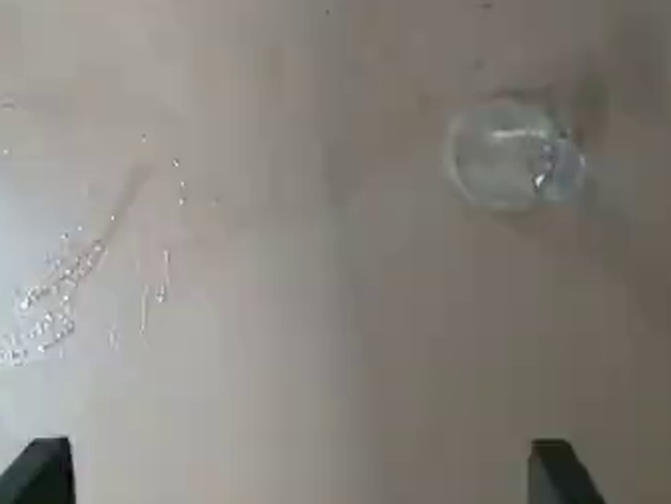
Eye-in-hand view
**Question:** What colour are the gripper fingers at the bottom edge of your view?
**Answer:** They are black.

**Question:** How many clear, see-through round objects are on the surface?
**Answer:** There is one clear round object.

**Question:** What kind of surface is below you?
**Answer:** A smooth, plain greyish-beige surface with wet droplets

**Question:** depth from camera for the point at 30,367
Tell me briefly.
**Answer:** Looks like 61.9 cm.

